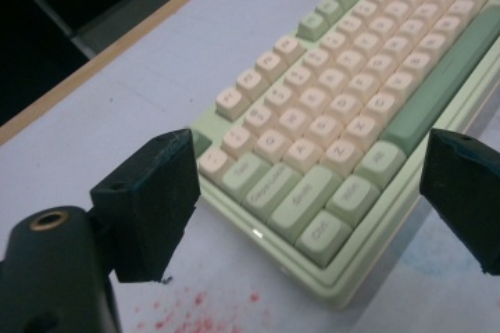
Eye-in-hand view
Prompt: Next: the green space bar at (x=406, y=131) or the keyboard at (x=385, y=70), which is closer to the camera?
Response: The green space bar

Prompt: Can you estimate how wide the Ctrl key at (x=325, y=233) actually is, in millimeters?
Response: 16 millimeters

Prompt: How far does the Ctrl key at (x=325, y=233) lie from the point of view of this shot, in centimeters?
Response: 13.4 centimeters

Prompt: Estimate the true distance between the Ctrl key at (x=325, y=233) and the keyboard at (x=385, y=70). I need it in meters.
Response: 0.107 meters

